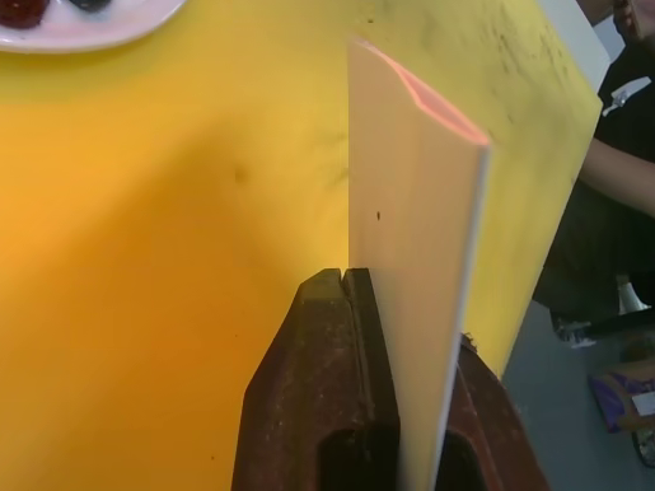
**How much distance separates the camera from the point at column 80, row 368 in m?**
0.085 m.

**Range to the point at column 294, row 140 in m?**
0.143 m.

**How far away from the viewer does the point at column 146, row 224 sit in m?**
0.102 m.

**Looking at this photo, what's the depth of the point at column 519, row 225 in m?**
0.224 m.

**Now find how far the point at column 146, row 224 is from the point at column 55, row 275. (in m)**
0.021 m.

